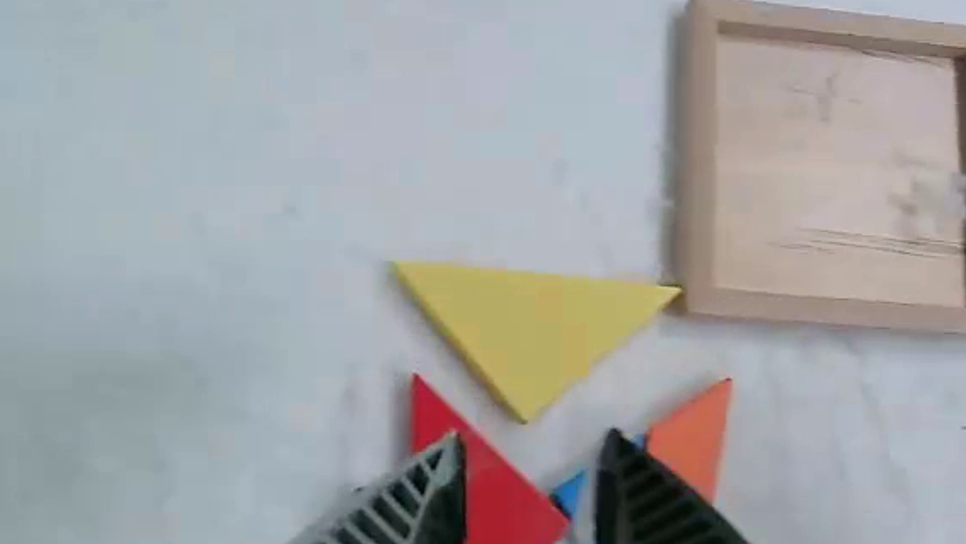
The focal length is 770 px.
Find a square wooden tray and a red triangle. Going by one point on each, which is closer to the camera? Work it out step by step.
Square wooden tray: pixel (697, 154), depth ≈ 27.2 cm
Red triangle: pixel (489, 536), depth ≈ 23.1 cm
Comparison: 23.1 < 27.2
Answer: red triangle
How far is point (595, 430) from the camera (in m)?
0.250
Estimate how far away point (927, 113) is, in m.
0.289
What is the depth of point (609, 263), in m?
0.263
